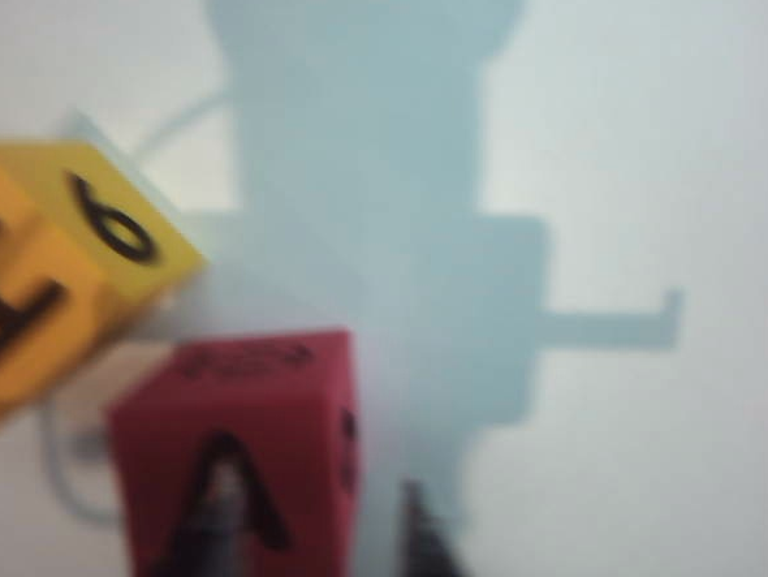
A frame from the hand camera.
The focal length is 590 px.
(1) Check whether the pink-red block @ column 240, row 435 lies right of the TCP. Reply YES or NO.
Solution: NO
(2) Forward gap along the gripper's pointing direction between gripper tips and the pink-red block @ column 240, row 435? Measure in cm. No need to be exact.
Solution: roughly 3 centimetres
